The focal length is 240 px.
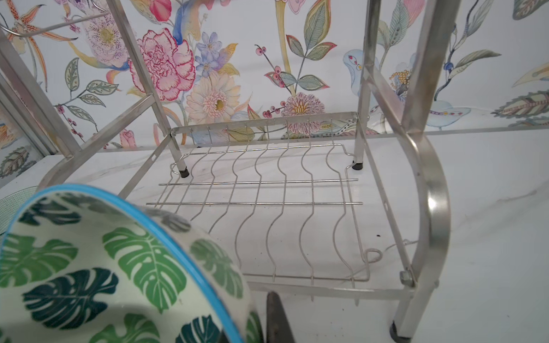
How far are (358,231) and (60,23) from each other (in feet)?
2.19

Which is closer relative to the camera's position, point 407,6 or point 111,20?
point 407,6

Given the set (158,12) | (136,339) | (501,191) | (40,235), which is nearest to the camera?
(40,235)

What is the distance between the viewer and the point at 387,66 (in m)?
0.44

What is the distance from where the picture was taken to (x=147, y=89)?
34.1 centimetres

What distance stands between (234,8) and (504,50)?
43.8cm

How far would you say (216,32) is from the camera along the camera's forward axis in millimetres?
435

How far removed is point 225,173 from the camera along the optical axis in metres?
0.43

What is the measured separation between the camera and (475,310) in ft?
0.75

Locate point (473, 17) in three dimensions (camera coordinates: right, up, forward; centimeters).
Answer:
(29.7, 21.8, 38.8)

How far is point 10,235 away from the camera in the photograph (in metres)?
0.08

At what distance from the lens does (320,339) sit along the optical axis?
0.722 ft

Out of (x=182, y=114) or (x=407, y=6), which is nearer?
(x=407, y=6)

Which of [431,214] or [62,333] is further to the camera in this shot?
[431,214]

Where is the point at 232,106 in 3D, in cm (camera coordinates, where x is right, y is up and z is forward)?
(-9.4, 13.4, 51.0)

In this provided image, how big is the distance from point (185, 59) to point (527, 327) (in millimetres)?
572

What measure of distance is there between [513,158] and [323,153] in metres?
0.26

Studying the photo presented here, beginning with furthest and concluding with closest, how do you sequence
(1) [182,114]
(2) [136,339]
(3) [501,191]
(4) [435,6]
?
(1) [182,114] > (3) [501,191] > (4) [435,6] > (2) [136,339]

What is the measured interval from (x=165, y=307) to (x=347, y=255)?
0.22 metres

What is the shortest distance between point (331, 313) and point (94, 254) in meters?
0.21

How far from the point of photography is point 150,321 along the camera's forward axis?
0.11m

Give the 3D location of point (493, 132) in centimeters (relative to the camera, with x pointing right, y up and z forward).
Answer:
(35.2, 5.9, 42.1)

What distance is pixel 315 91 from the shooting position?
18.85 inches
